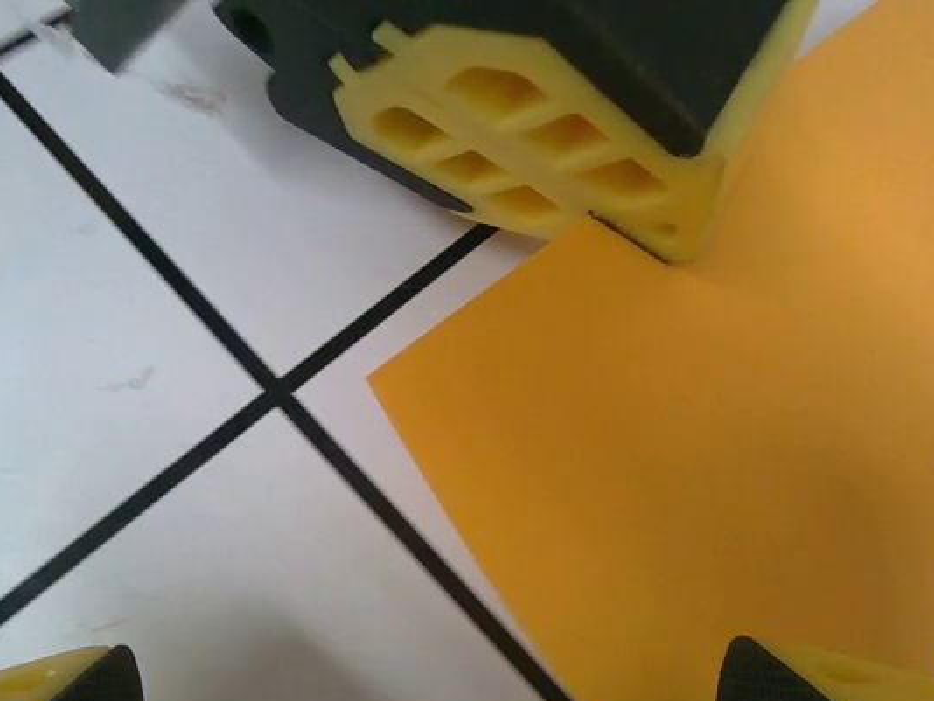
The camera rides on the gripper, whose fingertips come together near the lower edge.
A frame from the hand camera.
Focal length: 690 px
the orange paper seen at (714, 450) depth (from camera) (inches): 4
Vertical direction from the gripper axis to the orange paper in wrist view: up
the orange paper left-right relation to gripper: right
